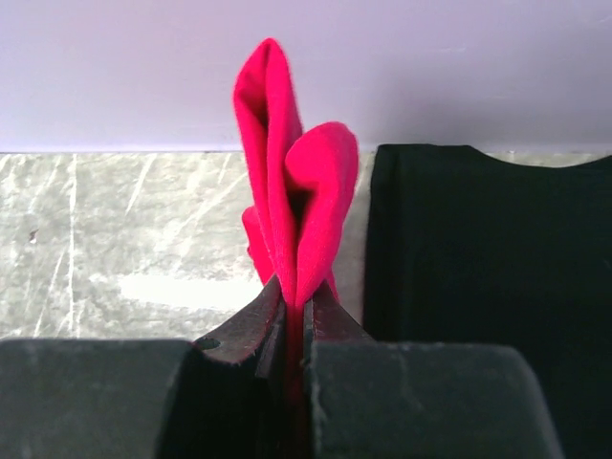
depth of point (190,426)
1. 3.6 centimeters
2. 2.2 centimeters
1. 3.6 centimeters
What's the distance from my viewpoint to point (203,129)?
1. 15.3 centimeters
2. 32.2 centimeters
2. 32.2 centimeters
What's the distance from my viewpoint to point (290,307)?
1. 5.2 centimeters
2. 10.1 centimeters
2. 10.1 centimeters
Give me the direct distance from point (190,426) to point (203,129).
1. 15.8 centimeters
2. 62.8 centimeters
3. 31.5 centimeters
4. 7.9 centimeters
3. 31.5 centimeters
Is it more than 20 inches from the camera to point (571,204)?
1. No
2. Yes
1. No
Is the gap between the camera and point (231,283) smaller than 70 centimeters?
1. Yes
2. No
1. Yes
